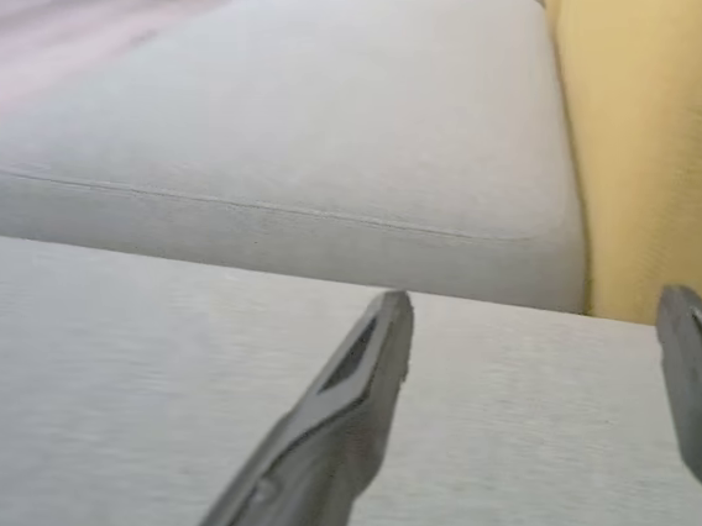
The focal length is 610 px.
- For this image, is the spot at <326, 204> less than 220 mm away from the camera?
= no
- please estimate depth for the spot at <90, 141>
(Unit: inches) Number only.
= 23.5
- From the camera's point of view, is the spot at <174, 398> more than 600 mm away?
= no
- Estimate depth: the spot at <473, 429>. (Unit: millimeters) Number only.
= 279
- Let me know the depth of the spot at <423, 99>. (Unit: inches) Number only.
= 26.8
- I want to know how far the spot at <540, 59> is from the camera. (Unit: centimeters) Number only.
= 92.6
